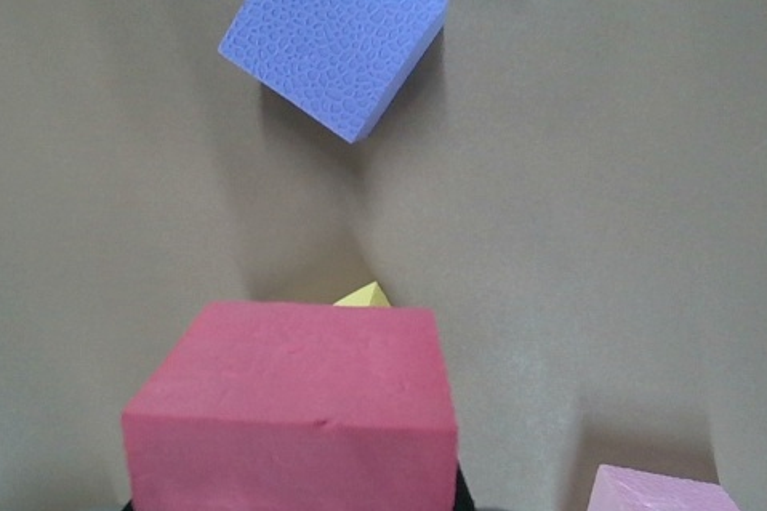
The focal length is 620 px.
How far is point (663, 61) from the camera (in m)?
0.264
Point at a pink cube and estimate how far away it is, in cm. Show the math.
Position in the image: (290, 438)
Edge pixels: (130, 470), (455, 470)
Span in the image = 455 - 130 = 325 px
Real span ≈ 6.0 cm
Depth = focal length * real span / span in the image = 620 * 6.0 / 325 = 11.4 cm
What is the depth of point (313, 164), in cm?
29.2
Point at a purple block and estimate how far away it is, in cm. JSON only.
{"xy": [333, 26], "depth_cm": 21.9}
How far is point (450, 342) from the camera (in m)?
0.304
